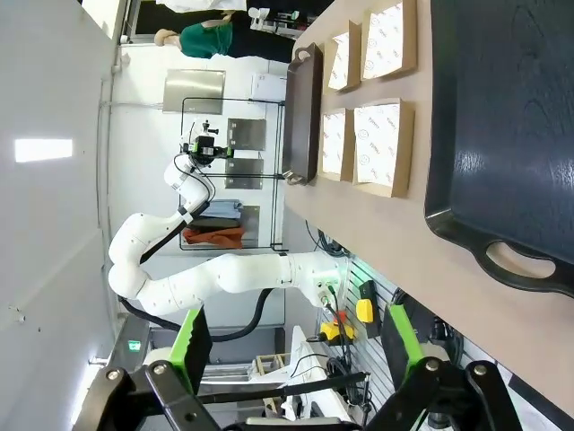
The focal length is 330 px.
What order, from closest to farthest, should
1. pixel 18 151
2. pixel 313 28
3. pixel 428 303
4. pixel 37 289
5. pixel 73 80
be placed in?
pixel 428 303, pixel 313 28, pixel 18 151, pixel 37 289, pixel 73 80

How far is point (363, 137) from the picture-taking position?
52.9cm

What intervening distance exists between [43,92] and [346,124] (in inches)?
110.18

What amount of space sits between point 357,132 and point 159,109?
4.000m

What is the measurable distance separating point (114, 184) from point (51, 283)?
1840 mm

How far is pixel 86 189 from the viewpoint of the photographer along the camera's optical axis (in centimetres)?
325.6

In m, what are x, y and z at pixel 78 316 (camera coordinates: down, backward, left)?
(1.025, -2.943, 2.334)

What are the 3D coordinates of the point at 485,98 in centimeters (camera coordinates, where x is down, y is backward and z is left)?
(-13.3, -28.8, -20.8)

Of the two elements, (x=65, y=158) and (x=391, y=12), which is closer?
(x=391, y=12)

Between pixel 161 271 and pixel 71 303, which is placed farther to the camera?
pixel 161 271

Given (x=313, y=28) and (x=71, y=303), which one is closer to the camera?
(x=313, y=28)

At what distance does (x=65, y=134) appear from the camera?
2.604m

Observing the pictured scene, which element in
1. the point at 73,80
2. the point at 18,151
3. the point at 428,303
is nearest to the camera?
the point at 428,303

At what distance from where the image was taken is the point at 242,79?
12.886 ft

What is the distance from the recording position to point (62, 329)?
99.24 inches

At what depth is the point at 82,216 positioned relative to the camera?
318.9 centimetres

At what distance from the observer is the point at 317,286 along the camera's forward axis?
1.003 metres

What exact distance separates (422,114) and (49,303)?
319.3 centimetres

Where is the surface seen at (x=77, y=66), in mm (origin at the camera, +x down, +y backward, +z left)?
(-1614, -2582, 2210)

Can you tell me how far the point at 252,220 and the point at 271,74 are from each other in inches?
75.91

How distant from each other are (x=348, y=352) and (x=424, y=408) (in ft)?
3.004

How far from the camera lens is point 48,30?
1853mm

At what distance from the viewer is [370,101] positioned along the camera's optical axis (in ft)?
1.779
